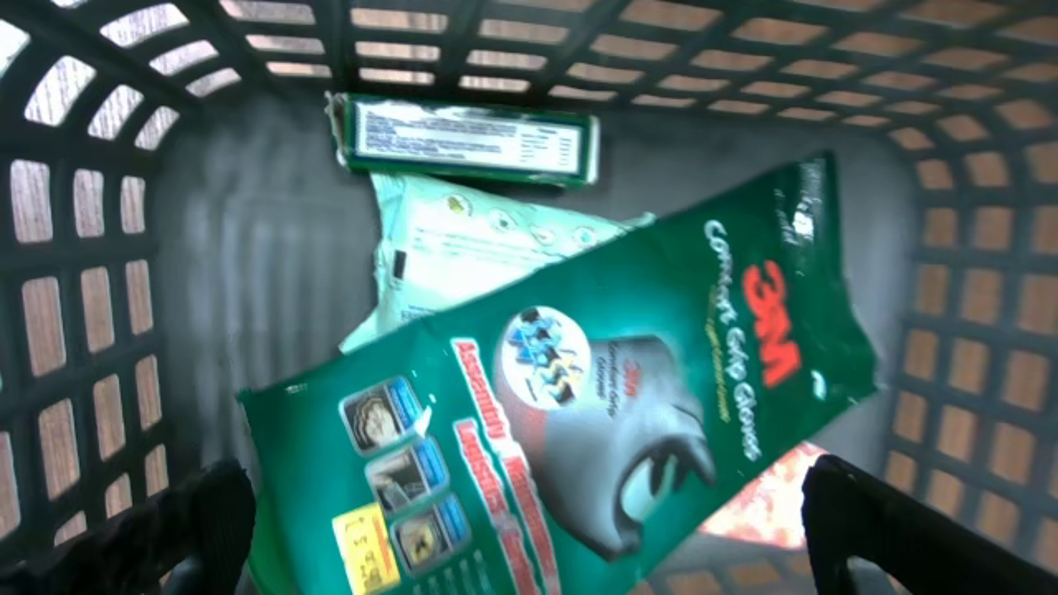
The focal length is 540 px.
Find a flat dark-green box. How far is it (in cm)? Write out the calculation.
Location: (463, 136)
Edge pixels: (333, 129), (598, 153)
Span in the image = √((598 − 333)² + (153 − 129)²) = 266 px
Physical span ≈ 9.8 cm
Depth = focal length × physical span ÷ span in the image = 540 × 9.8 ÷ 266 = 19.9 cm
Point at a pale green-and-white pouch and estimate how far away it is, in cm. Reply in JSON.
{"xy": [478, 248], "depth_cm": 20.7}
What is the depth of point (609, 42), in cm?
16.2
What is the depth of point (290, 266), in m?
0.218
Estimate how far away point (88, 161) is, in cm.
15.4
